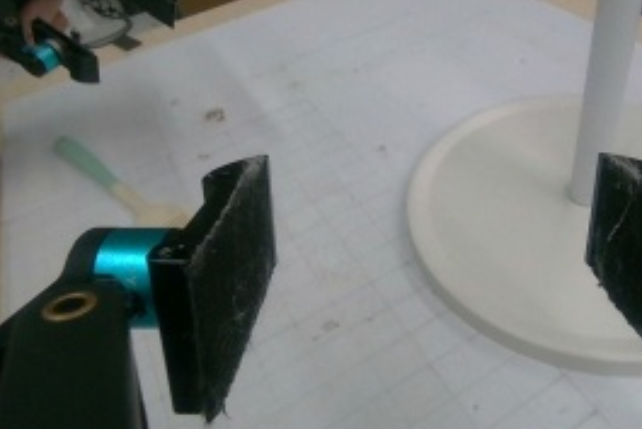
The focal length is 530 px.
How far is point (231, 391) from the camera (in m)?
0.255
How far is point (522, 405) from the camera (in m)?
0.232
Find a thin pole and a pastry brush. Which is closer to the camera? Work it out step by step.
Thin pole: at (616, 37), depth ~ 23.2 cm
Pastry brush: at (115, 182), depth ~ 38.8 cm
Comparison: 23.2 < 38.8
Answer: thin pole
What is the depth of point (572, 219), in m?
0.294
